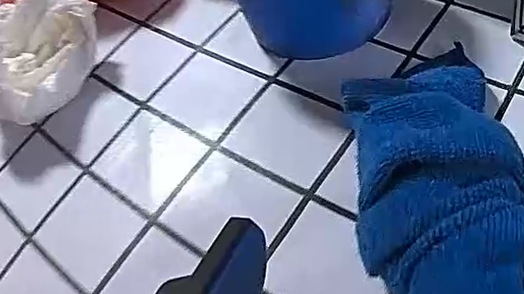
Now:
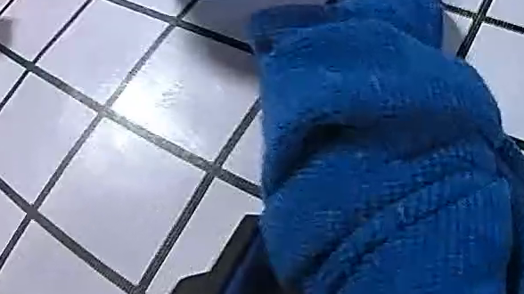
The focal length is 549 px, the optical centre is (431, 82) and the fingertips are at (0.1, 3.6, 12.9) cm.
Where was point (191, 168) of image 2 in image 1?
[290, 193]
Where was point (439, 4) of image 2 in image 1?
[482, 79]
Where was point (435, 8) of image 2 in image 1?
[479, 81]
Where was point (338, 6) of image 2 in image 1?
[412, 80]
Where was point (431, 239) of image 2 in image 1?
[477, 236]
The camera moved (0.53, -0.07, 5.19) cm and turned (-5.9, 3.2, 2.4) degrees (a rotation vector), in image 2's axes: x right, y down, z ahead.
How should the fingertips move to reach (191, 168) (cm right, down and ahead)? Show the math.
In image 1: (290, 193)
Lens distortion: too large to triangulate
Depth by eye ≈ 13.6 cm
Right of the camera ≈ -6.4 cm
Down from the camera ≈ 2.3 cm
Offset = (right, down, depth) - fingertips = (-6.4, 2.3, 13.6) - (0.1, 3.6, 12.9) = (-6.5, -1.3, 0.7) cm
Between the fingers? no
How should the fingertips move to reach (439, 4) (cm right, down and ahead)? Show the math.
In image 1: (482, 79)
Lens distortion: small
With the camera's turn undone = (482, 79) rotated by (5.9, -3.2, -2.4) degrees = (450, 21)
Shift in y = 21 - 4 = 17 px
Pixels from centre = 21 - 82 = -61 px
Depth = (focal length × move down - pixels from centre × move ahead) / shift = (549 × (-0.07) - (-61) × 5.19) / 17 = (-38.43 - (-316.59)) / 17 = 278.16 / 17 = 16.4 cm
Right of the camera = (x - centre x) × depth / focal length = (439 - 431) × 16.4 / 549 = 0.2 cm
Down from the camera = (y - centre y) × depth / focal length = (4 - 82) × 16.4 / 549 = -2.3 cm
Offset = (right, down, depth) - fingertips = (0.2, -2.3, 16.4) - (0.1, 3.6, 12.9) = (0.1, -5.9, 3.5) cm
Between the fingers? no
